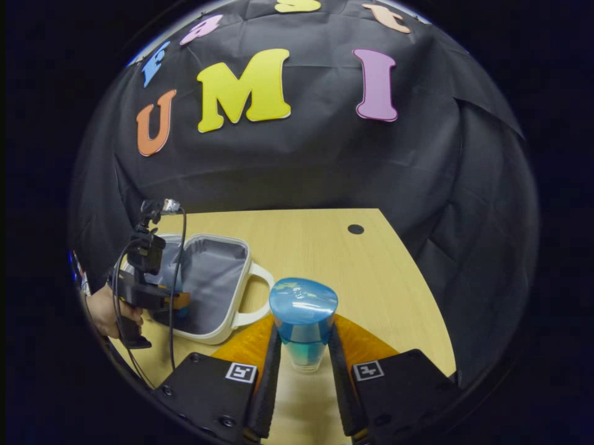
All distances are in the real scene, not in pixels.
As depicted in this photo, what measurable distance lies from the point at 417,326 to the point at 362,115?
27.15 inches

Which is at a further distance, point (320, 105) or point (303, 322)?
point (320, 105)

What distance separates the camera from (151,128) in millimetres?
566

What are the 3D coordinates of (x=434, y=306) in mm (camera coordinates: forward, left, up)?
(346, -313, -207)

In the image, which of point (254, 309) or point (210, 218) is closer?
point (254, 309)

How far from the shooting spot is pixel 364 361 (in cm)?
6.5

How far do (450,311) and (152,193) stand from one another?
5.007 ft

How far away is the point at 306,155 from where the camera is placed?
2.145 feet

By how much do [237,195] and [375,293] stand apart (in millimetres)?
609

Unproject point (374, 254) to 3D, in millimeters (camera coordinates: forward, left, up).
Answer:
(522, -211, -97)

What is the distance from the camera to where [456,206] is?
72.1 cm

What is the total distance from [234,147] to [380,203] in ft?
1.95

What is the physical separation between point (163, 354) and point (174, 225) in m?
0.54

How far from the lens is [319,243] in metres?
0.57

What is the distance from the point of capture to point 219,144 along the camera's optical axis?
2.099 ft

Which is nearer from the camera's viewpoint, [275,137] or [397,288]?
[397,288]

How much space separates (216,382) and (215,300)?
380 millimetres

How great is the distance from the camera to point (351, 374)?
56mm

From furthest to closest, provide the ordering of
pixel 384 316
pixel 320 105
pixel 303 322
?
1. pixel 320 105
2. pixel 384 316
3. pixel 303 322

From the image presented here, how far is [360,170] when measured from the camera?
68.6 centimetres

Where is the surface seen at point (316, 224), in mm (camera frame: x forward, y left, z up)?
(664, -64, -6)

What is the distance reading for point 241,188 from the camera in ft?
2.40

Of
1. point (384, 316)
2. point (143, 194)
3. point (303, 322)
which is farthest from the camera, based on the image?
point (143, 194)
